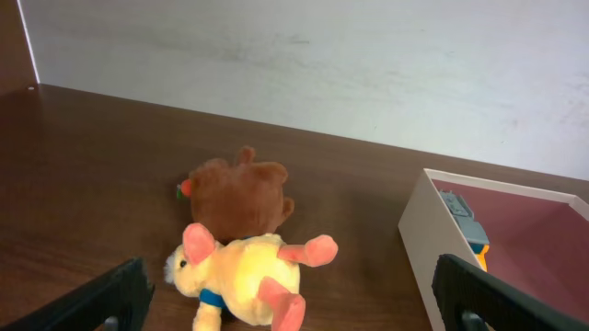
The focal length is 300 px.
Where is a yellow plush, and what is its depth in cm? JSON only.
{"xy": [242, 275], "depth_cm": 21.9}
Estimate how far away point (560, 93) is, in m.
0.560
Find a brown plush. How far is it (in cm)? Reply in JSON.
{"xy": [240, 206], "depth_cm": 28.9}
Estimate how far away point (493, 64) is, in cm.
54.3
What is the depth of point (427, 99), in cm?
58.2
